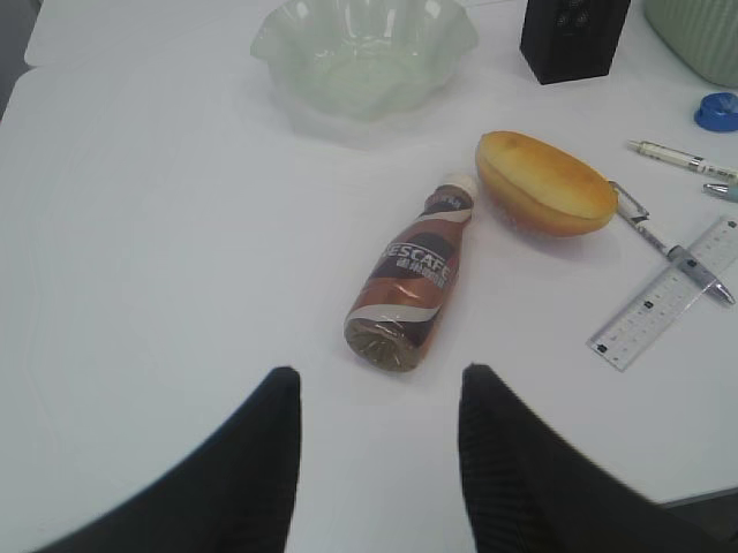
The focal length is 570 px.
How far do you reckon the bottle at column 412, row 283 is from pixel column 73, row 37? Measure in cm. 57.6cm
How far off is pixel column 243, row 332 from pixel column 551, row 335? Measure in cm. 22.1cm
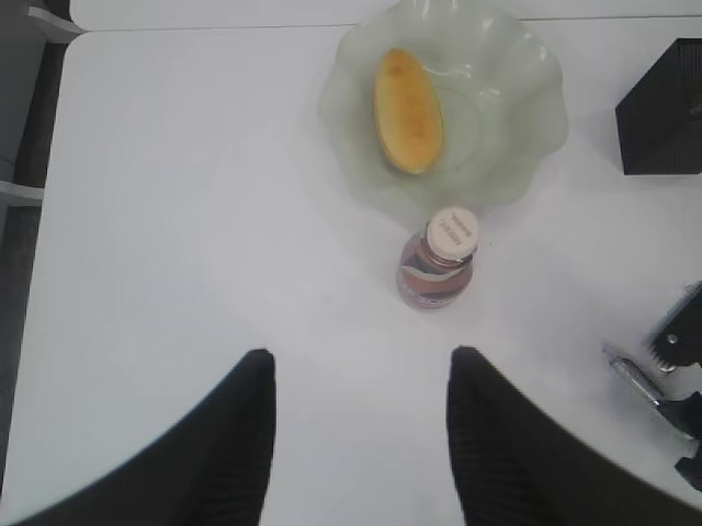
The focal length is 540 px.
How far do you reckon pixel column 177, row 473 is from the pen holder at column 664, row 110? Measure in cm. 48.4cm
How far off is the plate at column 525, row 133 from the bread at column 405, row 107? Measure in cm. 11.8cm
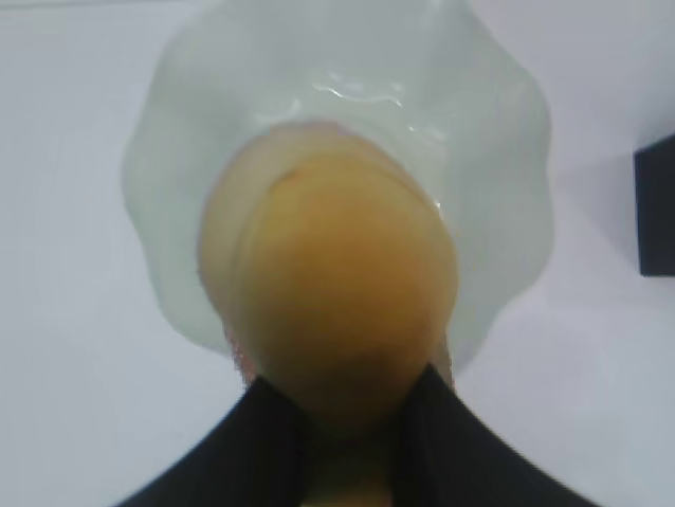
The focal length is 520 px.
How far do you reckon the plate at column 496, row 159 is from pixel column 88, row 323? Measure in cm. 26.2cm
How far off is pixel column 234, row 484 from pixel column 460, row 481? Measure in cm. 2.8cm
